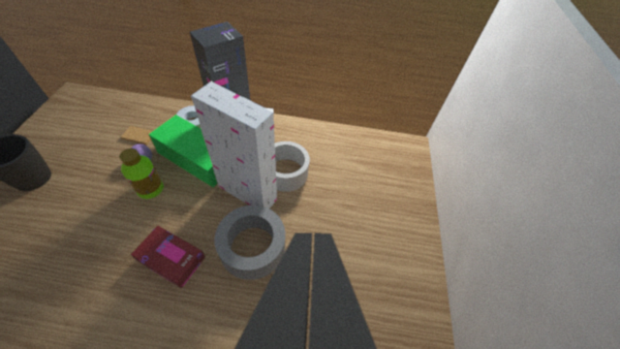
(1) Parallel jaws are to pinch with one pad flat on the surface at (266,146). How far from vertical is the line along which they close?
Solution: 90 degrees
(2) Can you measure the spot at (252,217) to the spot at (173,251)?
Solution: 136 millimetres
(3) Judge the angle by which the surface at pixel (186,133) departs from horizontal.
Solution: 0 degrees
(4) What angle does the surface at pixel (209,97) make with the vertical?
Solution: 90 degrees
